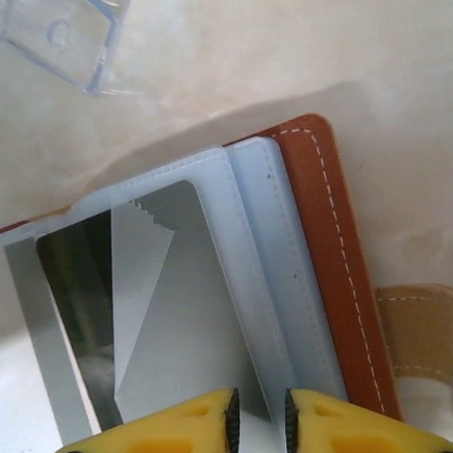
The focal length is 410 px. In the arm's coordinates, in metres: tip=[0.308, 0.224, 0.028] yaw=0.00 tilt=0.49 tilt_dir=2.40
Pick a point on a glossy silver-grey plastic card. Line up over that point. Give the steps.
Glossy silver-grey plastic card: at (189, 344)
Going straight down, the gripper lands at: (271, 397)
Error right in the image ≈ -0.023 m
Error up in the image ≈ 0.011 m
Image right, in the arm's axes = (cos(yaw), sin(yaw)) = (cos(0.00), sin(0.00)) = (1.000, 0.000)
Image up, in the arm's axes = (-sin(yaw), cos(yaw)) = (0.000, 1.000)
Move = error right × image right + error up × image up = -0.023 × (1.000, 0.000) + 0.011 × (0.000, 1.000) = (-0.023, 0.011) m
New position = tip + move = (0.308, 0.224) + (-0.023, 0.011) = (0.285, 0.235) m
Distance to move = √((-0.023)² + 0.011²) = 0.025 m
Lined up to begin with (within 0.02 m)? 0.025 ≥ 0.02, so no
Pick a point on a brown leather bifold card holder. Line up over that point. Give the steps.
Brown leather bifold card holder: at (328, 250)
Going straight down, the gripper lands at: (271, 397)
Error right in the image ≈ 0.012 m
Error up in the image ≈ 0.036 m
Image right, in the arm's axes = (cos(yaw), sin(yaw)) = (cos(0.00), sin(0.00)) = (1.000, 0.000)
Image up, in the arm's axes = (-sin(yaw), cos(yaw)) = (0.000, 1.000)
Move = error right × image right + error up × image up = 0.012 × (1.000, 0.000) + 0.036 × (0.000, 1.000) = (0.012, 0.036) m
New position = tip + move = (0.308, 0.224) + (0.012, 0.036) = (0.320, 0.260) m
Distance to move = √(0.012² + 0.036²) = 0.038 m
Lined up to begin with (within 0.02 m)? 0.038 ≥ 0.02, so no
